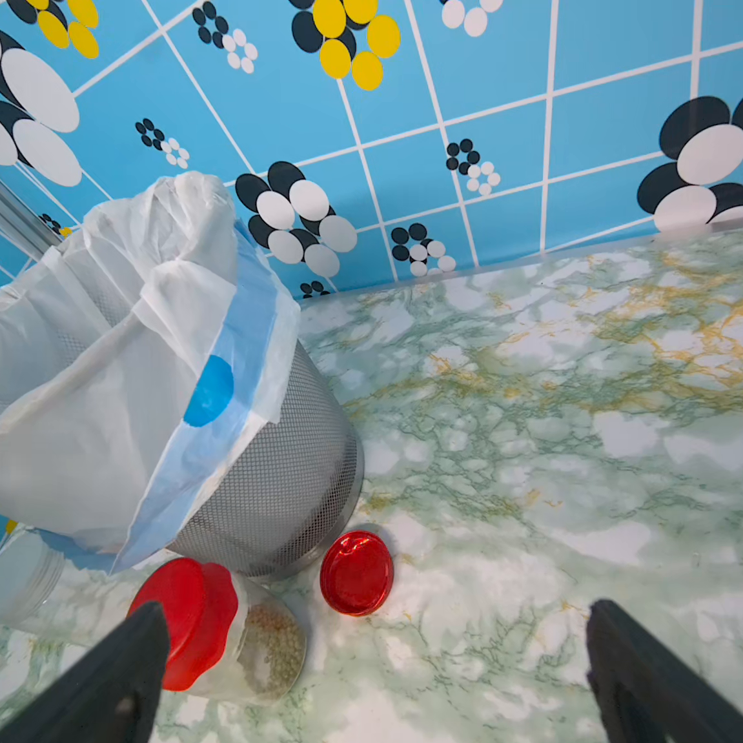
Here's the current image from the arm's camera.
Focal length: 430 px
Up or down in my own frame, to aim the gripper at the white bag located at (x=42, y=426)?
down

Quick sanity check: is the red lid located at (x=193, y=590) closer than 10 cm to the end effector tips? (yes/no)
no

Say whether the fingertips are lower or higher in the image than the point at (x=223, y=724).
higher

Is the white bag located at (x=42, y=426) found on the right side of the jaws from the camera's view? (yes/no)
no

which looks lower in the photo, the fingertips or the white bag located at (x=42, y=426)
the fingertips

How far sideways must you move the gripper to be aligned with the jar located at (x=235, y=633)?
8.7 cm to the left

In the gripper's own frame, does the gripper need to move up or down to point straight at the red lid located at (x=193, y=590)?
down

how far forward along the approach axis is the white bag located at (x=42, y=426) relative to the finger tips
~11.2 cm

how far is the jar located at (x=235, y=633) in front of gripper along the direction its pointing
~12.1 cm

